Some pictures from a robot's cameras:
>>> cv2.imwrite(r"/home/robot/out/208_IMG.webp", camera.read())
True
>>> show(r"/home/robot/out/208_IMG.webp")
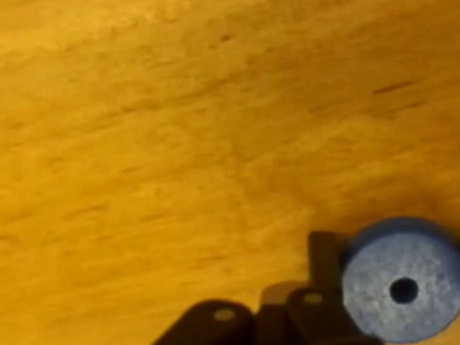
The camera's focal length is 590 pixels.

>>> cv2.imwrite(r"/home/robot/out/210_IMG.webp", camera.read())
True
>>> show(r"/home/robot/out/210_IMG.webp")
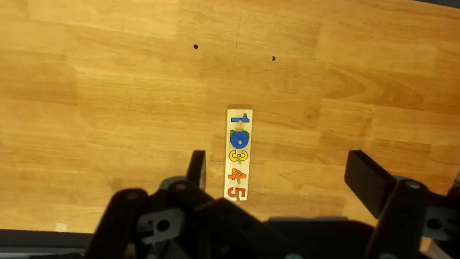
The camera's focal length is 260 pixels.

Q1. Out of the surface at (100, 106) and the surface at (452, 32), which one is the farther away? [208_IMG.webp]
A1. surface at (100, 106)

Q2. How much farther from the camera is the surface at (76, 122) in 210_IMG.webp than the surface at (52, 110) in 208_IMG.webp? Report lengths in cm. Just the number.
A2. 36.5

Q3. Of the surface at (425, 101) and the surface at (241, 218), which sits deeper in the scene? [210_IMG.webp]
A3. surface at (425, 101)

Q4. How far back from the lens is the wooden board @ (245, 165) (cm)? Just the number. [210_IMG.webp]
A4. 60.0

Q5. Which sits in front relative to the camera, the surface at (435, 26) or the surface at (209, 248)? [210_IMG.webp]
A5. surface at (209, 248)

